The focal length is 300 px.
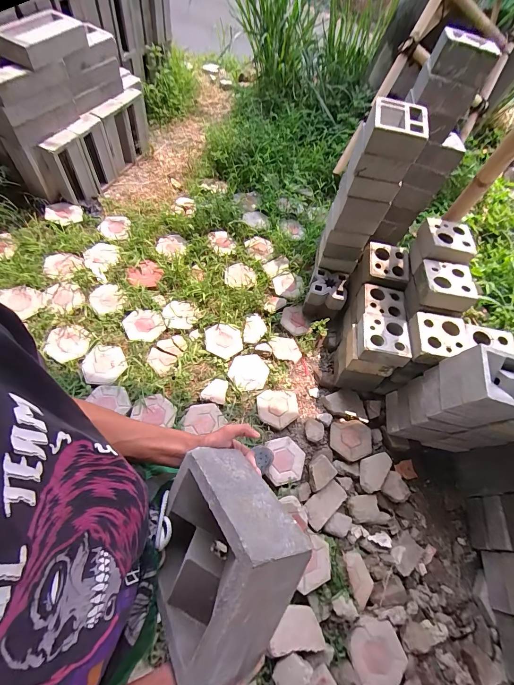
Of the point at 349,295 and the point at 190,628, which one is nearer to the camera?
the point at 190,628

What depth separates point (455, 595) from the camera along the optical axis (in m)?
1.256

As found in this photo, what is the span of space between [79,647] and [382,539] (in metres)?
1.390

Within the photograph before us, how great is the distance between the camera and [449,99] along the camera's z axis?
1.140m

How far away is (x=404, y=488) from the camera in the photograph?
1359 millimetres

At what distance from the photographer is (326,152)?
7.220 feet

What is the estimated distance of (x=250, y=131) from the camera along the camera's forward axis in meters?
2.088

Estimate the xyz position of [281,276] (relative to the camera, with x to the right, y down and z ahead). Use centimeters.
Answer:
(15.3, -40.7, 185.9)

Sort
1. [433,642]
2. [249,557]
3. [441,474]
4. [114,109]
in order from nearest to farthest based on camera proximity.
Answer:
1. [249,557]
2. [433,642]
3. [441,474]
4. [114,109]

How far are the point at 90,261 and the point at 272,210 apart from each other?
1.146m

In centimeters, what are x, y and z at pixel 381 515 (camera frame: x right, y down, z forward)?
(56.1, 77.5, 135.1)

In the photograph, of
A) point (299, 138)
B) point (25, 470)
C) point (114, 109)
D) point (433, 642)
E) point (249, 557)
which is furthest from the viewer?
point (299, 138)

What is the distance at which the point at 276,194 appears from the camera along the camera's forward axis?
201.6 centimetres

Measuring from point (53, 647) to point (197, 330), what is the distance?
4.735 feet

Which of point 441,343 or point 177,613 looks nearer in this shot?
point 177,613

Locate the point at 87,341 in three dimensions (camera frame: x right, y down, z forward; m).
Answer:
(-0.838, -0.004, 1.490)

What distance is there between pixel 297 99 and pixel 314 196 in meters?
0.851

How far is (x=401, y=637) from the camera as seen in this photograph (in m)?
1.157

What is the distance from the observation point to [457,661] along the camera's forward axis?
3.773ft

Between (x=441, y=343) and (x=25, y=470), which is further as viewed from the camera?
(x=441, y=343)

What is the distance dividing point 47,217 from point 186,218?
2.610ft

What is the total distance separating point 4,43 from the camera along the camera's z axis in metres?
1.217

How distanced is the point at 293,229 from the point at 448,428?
4.635 ft
